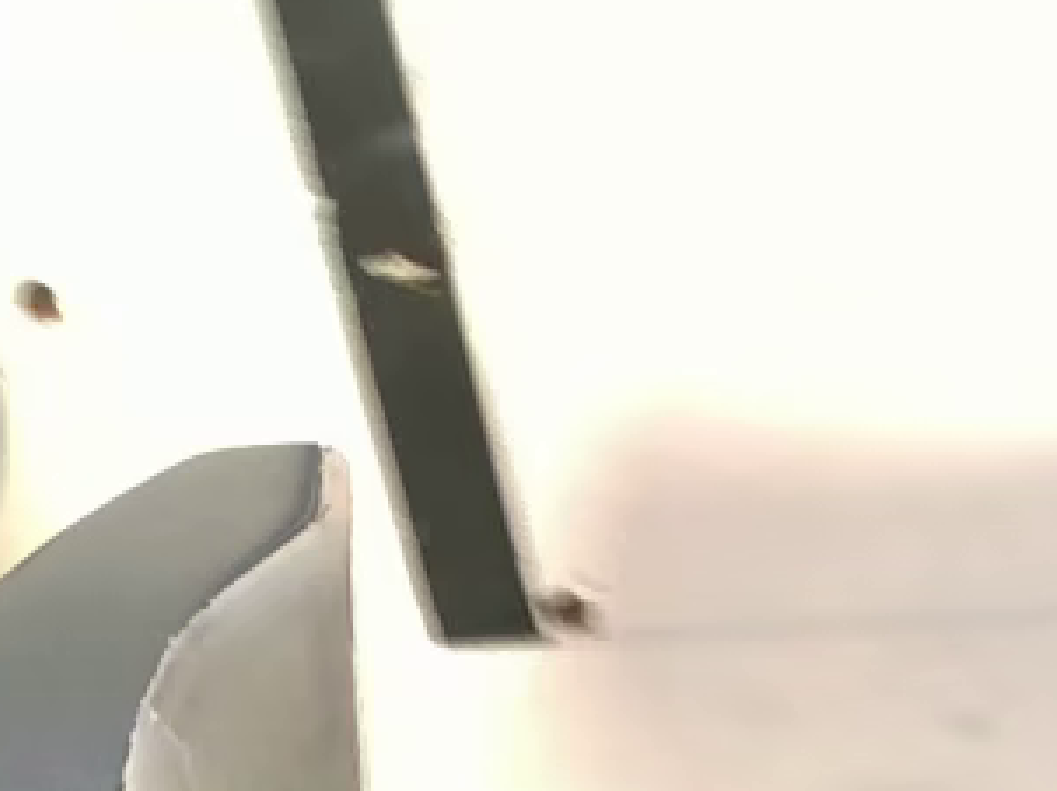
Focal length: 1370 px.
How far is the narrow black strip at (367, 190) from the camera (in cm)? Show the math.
Physical span ≈ 1.5 cm
Edge pixels: (330, 200), (425, 176)
Span in the image = √((425 - 330)² + (200 - 176)²) = 98 px
Depth = focal length × physical span / span in the image = 1370 × 1.5 / 98 = 21.0 cm
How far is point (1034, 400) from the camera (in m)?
0.194
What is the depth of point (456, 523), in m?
0.231
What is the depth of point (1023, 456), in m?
0.198
